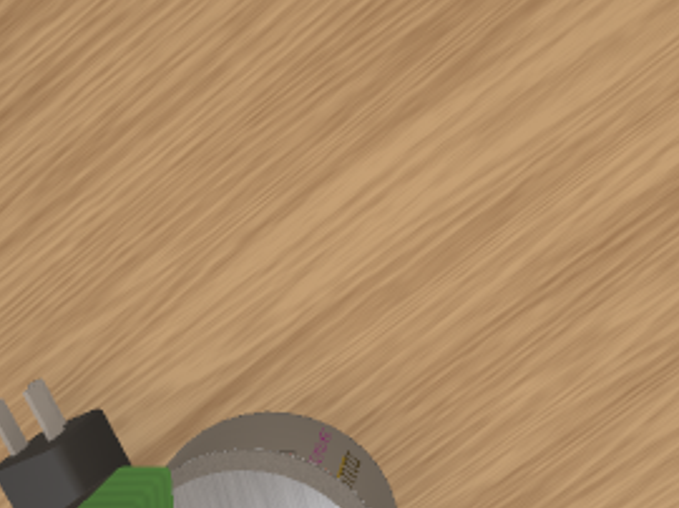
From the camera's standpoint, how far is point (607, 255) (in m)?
0.20

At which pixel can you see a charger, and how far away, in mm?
(54,461), 216 mm

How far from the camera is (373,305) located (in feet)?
0.72

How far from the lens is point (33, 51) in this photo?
22.3 cm

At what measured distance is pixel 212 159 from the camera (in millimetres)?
220

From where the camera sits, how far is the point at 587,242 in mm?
205

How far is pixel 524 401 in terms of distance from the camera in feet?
0.72

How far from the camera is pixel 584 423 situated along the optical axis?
0.711 feet
